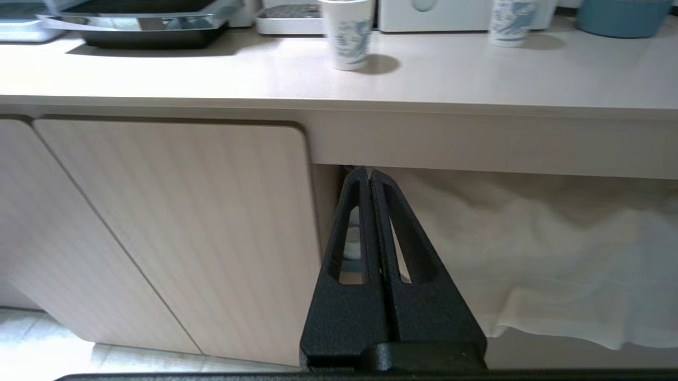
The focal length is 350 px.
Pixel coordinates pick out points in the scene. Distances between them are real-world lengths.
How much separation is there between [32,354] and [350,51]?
142.7 cm

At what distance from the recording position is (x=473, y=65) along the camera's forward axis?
48.3 cm

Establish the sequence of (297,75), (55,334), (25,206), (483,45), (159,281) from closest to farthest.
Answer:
(297,75), (483,45), (25,206), (159,281), (55,334)

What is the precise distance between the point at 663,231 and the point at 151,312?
1.15 m

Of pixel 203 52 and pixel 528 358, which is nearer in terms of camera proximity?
pixel 203 52

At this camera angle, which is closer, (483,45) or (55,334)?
(483,45)

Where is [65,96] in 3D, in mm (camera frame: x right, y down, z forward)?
(-374, -131, 468)

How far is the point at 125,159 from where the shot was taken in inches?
20.84

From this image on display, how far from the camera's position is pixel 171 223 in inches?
24.52

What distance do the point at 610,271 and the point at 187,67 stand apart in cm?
85.0

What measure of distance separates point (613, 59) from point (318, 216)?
487 mm

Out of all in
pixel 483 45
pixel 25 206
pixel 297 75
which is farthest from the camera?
pixel 25 206

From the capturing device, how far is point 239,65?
516 millimetres

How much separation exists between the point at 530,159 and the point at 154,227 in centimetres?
63.1

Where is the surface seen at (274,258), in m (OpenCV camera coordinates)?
(-0.124, 0.125, 0.652)

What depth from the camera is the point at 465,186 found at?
734 millimetres

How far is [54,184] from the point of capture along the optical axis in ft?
1.95

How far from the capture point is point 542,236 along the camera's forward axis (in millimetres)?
679

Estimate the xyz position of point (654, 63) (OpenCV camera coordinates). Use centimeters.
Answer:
(43.0, -17.5, 47.0)

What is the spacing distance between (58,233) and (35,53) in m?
0.34

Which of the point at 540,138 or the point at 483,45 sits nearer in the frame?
the point at 540,138

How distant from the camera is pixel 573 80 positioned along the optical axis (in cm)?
43.9

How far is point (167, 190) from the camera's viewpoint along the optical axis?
0.56 metres
